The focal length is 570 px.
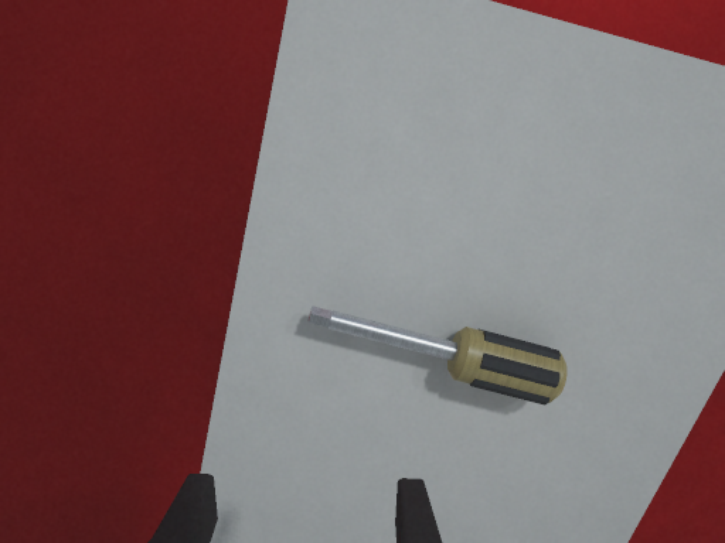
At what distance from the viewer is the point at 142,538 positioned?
339mm

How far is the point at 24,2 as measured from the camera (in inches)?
9.29

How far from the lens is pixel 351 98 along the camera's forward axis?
0.244m

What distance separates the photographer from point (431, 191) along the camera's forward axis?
0.257 metres

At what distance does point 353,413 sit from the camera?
0.301 m

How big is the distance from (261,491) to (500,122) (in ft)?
0.766

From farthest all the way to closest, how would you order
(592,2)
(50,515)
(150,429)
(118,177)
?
(50,515) > (150,429) > (118,177) > (592,2)

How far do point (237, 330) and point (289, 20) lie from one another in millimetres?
145

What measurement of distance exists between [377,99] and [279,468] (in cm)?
20.2

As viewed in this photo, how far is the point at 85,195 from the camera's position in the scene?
26.5 cm

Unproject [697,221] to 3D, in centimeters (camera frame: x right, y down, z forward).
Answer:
(15.0, -2.3, 25.7)

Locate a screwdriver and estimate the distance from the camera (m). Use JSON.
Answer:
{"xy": [469, 355], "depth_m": 0.257}

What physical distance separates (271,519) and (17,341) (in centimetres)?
16.8

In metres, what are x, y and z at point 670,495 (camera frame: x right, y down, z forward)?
(0.169, 0.123, 0.313)

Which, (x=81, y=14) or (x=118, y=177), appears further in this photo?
(x=118, y=177)

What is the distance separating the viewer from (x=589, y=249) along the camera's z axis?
0.865 ft

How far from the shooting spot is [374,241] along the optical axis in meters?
0.266

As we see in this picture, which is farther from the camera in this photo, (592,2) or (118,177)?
(118,177)
